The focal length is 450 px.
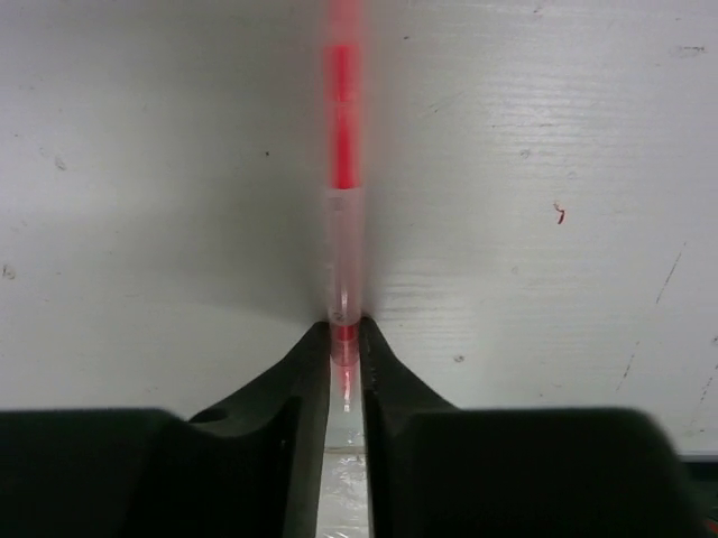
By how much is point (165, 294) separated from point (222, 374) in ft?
0.150

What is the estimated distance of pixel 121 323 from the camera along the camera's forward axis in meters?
0.152

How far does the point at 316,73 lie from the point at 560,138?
5.7 cm

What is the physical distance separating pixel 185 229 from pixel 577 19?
0.105m

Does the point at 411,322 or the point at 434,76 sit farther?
the point at 411,322

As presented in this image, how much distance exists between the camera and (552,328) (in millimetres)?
148

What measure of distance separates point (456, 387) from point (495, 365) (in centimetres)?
1.9

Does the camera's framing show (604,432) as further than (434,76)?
No

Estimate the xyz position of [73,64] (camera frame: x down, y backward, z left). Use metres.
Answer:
(-0.044, -0.093, 0.061)

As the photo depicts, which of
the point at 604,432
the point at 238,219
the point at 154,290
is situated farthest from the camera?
the point at 154,290

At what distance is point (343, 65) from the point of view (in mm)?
92

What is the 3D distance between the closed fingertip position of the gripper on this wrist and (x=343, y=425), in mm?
68

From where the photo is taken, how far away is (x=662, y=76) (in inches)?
3.62

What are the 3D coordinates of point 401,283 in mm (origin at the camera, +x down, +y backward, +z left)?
(3, -135, -12)

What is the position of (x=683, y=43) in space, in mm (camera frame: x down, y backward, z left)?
(-46, -87, -64)

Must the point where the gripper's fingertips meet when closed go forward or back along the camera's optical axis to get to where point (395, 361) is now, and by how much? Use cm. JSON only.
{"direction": "back", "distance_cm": 4.6}

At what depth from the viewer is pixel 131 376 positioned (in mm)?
174

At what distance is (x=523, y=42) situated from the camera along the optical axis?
8.8 centimetres

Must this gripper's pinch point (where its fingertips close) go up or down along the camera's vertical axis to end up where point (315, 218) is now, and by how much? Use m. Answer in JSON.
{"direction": "up", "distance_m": 0.034}

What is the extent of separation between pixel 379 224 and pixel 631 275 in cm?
7.7

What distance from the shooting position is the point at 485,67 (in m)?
0.092

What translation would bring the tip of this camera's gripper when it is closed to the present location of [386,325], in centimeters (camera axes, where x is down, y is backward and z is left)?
(-0.1, 0.0, -1.4)

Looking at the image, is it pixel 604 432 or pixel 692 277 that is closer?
pixel 604 432

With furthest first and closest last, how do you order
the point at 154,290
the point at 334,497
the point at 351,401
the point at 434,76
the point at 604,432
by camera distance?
the point at 334,497 > the point at 351,401 > the point at 154,290 > the point at 434,76 > the point at 604,432

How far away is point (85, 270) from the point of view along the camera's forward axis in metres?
0.135

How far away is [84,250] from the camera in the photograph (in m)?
0.129

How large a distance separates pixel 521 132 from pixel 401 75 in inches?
1.22
